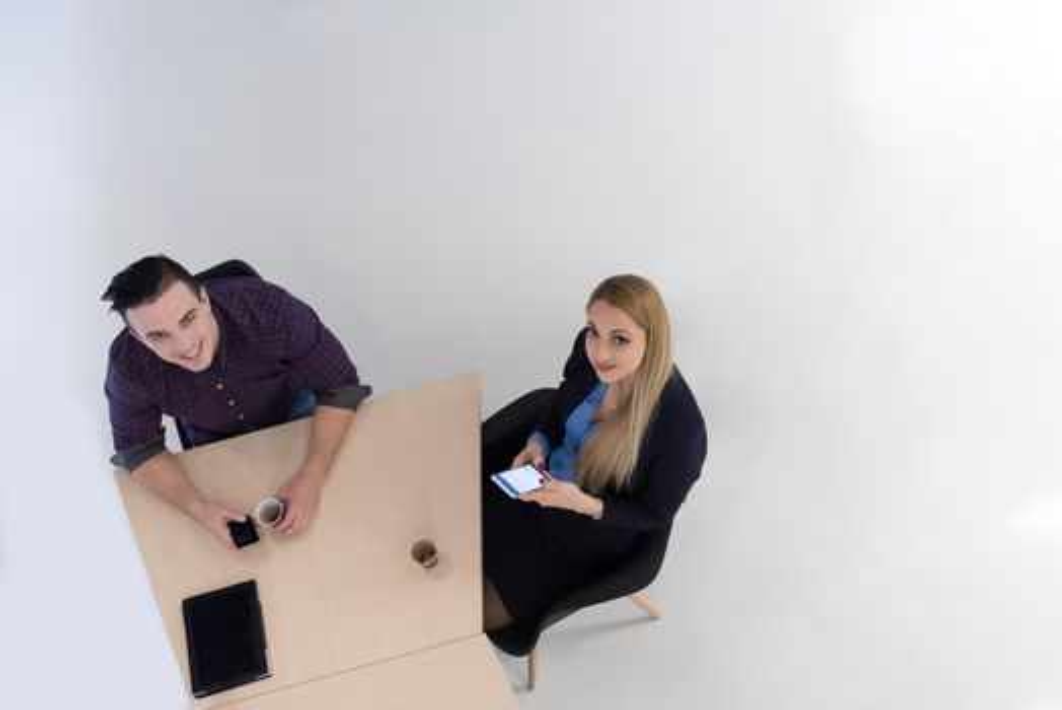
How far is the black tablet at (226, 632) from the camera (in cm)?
180.9
